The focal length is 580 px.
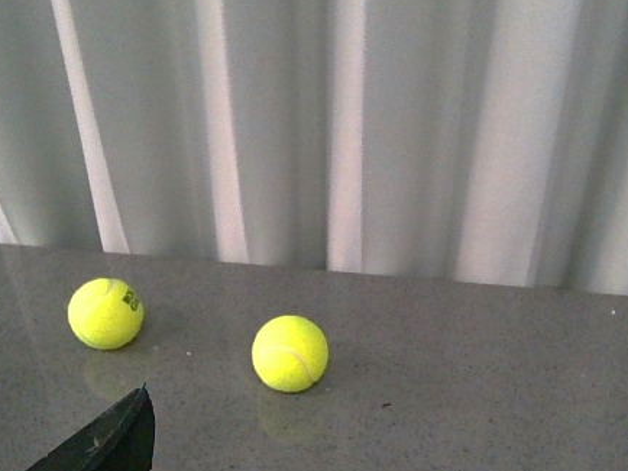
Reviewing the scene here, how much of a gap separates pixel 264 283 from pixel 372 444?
28.2 cm

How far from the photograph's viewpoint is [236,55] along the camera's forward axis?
0.607 metres

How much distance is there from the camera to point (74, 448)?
8.1 cm

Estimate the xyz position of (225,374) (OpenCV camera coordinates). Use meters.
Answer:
(-0.084, 0.132, 0.541)

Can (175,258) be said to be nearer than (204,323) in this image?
No

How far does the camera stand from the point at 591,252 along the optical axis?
0.688 meters

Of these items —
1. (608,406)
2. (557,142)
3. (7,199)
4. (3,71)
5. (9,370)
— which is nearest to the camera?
(608,406)

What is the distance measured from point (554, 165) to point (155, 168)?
463mm

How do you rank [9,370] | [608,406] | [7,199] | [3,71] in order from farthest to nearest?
[7,199] > [3,71] > [9,370] > [608,406]

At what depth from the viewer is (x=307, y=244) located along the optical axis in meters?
0.738

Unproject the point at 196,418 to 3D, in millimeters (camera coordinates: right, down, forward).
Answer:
(-101, 157, 489)

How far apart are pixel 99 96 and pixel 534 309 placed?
0.538 meters

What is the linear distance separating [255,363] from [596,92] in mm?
450

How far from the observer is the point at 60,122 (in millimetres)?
702

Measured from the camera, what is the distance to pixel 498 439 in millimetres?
461

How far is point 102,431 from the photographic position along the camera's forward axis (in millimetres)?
85

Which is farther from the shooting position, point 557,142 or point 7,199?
point 7,199

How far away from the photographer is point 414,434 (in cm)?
46.9

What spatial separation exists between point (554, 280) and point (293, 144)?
0.371 meters

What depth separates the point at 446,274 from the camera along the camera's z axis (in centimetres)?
73.0

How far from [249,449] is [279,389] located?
0.068 metres

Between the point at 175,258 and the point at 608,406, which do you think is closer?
the point at 608,406

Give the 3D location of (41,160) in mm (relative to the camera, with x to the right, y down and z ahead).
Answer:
(-338, -92, 734)
